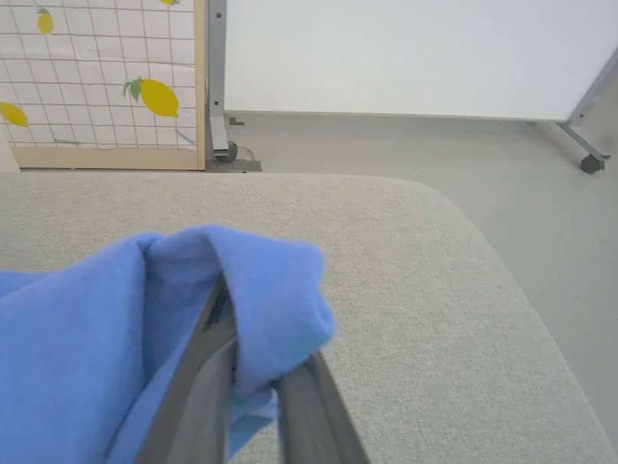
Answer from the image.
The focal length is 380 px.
**Question:** Tell me the depth offset from the spot at column 495, row 407 to the spot at column 357, row 265. (in cm)
**Answer:** 6.7 centimetres

**Question:** how far is the spot at column 26, row 262 from the spot at column 366, row 200 in real life
(in cm)
**Answer:** 34.5 centimetres

**Question:** Please report the distance between the lens and the spot at column 388, row 344. (in cm)
**Answer:** 31.9 centimetres

